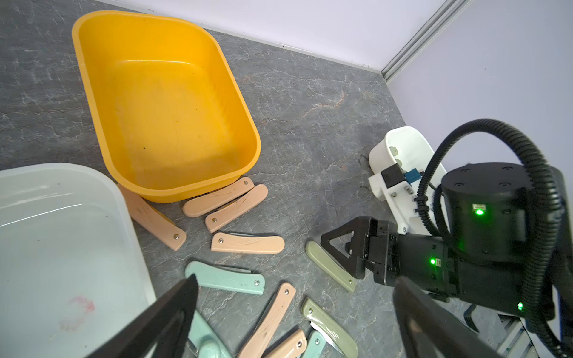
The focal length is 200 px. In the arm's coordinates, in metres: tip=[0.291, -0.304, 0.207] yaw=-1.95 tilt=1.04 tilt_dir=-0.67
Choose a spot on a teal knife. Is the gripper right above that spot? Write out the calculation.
Teal knife: pixel (229, 279)
Going straight down, the gripper lands at: (220, 293)
Error right in the picture ≈ 0.007 m
Error up in the picture ≈ 0.014 m
Picture right, in the arm's axes = (cos(yaw), sin(yaw)) = (cos(-1.95), sin(-1.95)) = (-0.370, -0.929)
Picture up, in the arm's axes = (-sin(yaw), cos(yaw)) = (0.929, -0.370)
Move = error right × picture right + error up × picture up = 0.007 × (-0.370, -0.929) + 0.014 × (0.929, -0.370) = (0.010, -0.012) m
New position = tip + move = (0.291, -0.304) + (0.010, -0.012) = (0.301, -0.316) m
Length of the move = √(0.010² + (-0.012)²) = 0.016 m
Lined up (within 0.02 m)? 0.016 < 0.02, so yes
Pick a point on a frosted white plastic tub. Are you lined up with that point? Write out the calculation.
Frosted white plastic tub: pixel (76, 288)
Going straight down, the gripper lands at: (220, 293)
Error right in the picture ≈ -0.137 m
Error up in the picture ≈ 0.003 m
Picture right, in the arm's axes = (cos(yaw), sin(yaw)) = (cos(-1.95), sin(-1.95)) = (-0.370, -0.929)
Picture up, in the arm's axes = (-sin(yaw), cos(yaw)) = (0.929, -0.370)
Move = error right × picture right + error up × picture up = -0.137 × (-0.370, -0.929) + 0.003 × (0.929, -0.370) = (0.053, 0.126) m
New position = tip + move = (0.291, -0.304) + (0.053, 0.126) = (0.344, -0.178) m
Length of the move = √(0.053² + 0.126²) = 0.137 m
Lined up (within 0.02 m)? 0.137 ≥ 0.02, so no
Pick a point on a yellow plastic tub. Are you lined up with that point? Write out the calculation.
Yellow plastic tub: pixel (180, 139)
Going straight down, the gripper lands at: (220, 293)
Error right in the picture ≈ -0.088 m
Error up in the picture ≈ 0.182 m
Picture right, in the arm's axes = (cos(yaw), sin(yaw)) = (cos(-1.95), sin(-1.95)) = (-0.370, -0.929)
Picture up, in the arm's axes = (-sin(yaw), cos(yaw)) = (0.929, -0.370)
Move = error right × picture right + error up × picture up = -0.088 × (-0.370, -0.929) + 0.182 × (0.929, -0.370) = (0.202, 0.014) m
New position = tip + move = (0.291, -0.304) + (0.202, 0.014) = (0.493, -0.290) m
Length of the move = √(0.202² + 0.014²) = 0.202 m
Lined up (within 0.02 m)? 0.202 ≥ 0.02, so no
